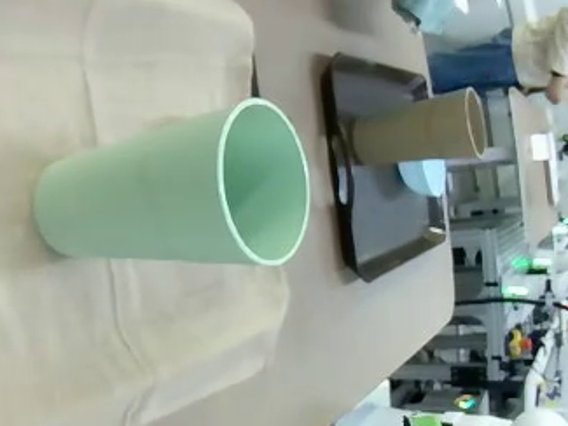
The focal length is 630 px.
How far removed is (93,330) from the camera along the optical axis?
1.364 feet

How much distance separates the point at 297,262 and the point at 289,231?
33.0cm

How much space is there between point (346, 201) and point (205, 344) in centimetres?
33.0

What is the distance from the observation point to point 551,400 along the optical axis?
2.465 meters

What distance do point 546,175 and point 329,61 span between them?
2.359 meters

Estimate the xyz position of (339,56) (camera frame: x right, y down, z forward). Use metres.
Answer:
(0.073, -0.194, 0.778)

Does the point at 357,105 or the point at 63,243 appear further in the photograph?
the point at 357,105

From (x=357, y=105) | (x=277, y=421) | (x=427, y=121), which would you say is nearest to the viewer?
(x=277, y=421)

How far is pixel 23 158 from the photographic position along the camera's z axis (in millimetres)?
377

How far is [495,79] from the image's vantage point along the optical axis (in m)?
2.780

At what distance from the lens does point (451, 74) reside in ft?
9.514

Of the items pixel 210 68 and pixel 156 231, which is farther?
pixel 210 68

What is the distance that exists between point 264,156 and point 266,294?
240mm

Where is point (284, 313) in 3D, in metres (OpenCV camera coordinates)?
(0.001, 0.094, 0.595)

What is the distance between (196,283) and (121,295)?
0.276 feet

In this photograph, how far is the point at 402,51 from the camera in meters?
1.053

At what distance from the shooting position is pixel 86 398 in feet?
1.274

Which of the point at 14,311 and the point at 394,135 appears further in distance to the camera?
the point at 394,135

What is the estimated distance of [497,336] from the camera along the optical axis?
2.410 metres

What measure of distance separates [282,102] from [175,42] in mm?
192

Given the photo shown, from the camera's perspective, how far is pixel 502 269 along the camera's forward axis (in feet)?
8.301

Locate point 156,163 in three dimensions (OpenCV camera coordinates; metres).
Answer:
(-0.063, -0.025, 0.311)

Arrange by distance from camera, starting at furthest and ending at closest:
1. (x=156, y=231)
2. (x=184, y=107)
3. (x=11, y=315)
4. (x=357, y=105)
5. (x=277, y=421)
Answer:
1. (x=357, y=105)
2. (x=277, y=421)
3. (x=184, y=107)
4. (x=11, y=315)
5. (x=156, y=231)
